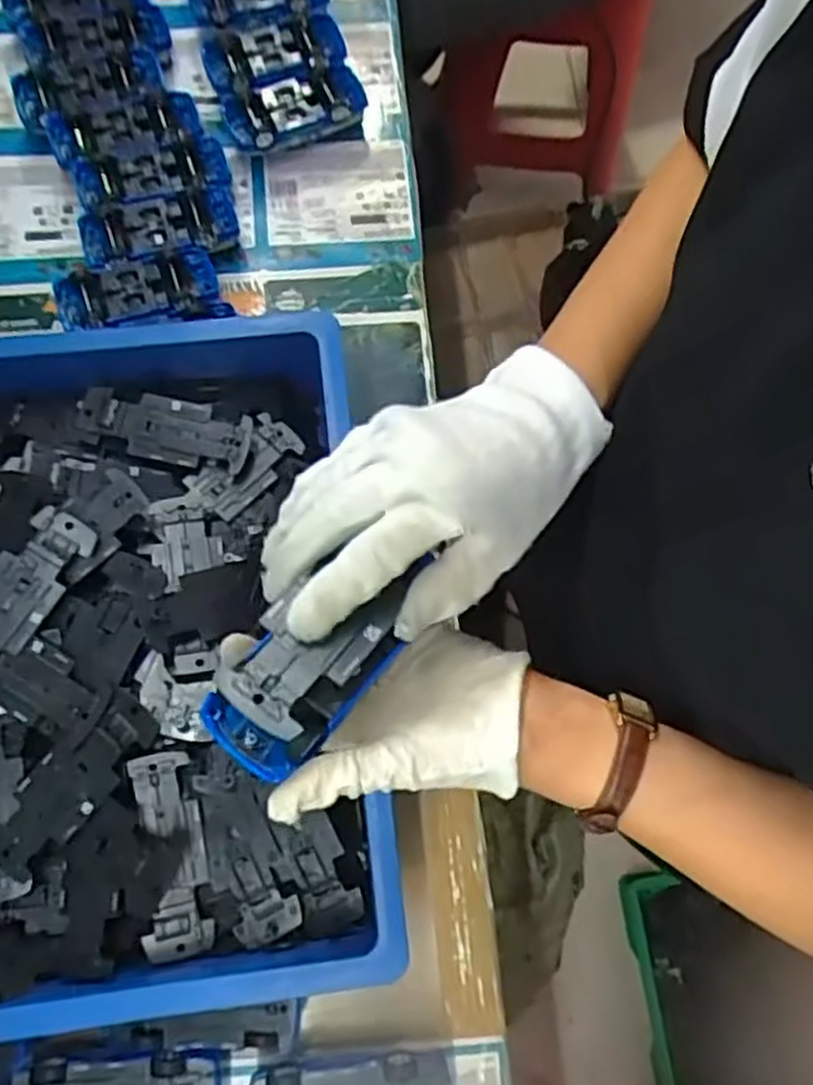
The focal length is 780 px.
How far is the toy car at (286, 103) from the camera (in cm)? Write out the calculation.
Endpoints: (226, 127), (365, 93)
True span ≈ 13.1 cm
Apparent span = √((365 - 226)² + (127 - 93)²) = 143 px
Depth = focal length × true span / apparent span = 780 × 13.1 / 143 = 71.5 cm
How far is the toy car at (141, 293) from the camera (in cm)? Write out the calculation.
Endpoints: (54, 297), (219, 281)
True span ≈ 13.9 cm
Apparent span = √((219 - 54)² + (297 - 281)²) = 166 px
Depth = focal length × true span / apparent span = 780 × 13.9 / 166 = 65.3 cm
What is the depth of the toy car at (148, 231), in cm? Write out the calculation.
Endpoints: (81, 244), (237, 216)
True span ≈ 13.7 cm
Apparent span = √((237 - 81)² + (244 - 216)²) = 158 px
Depth = focal length × true span / apparent span = 780 × 13.7 / 158 = 67.6 cm
